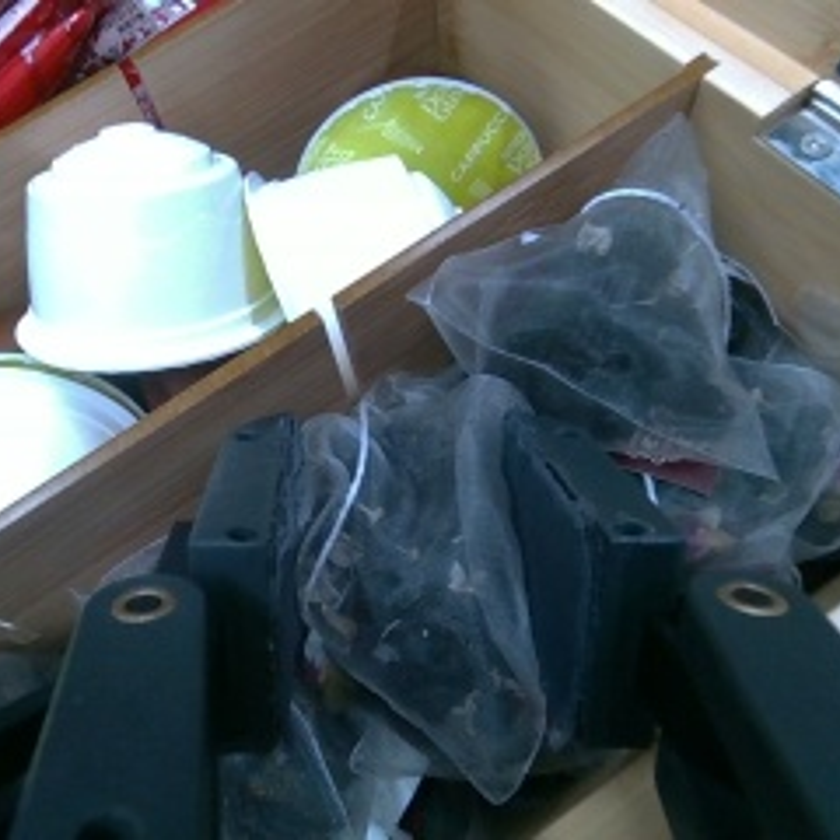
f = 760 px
### Of the two upright gridlines in a rule-of-thirds overlay, which one, left or right, is closer to the cup seen at (148,285)? Answer in JSON.
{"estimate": "left"}

### What sign is the box seen at (600,64)'s horizontal offset from centre if leftward counts as positive, positive or negative? Answer in JSON.
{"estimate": "negative"}

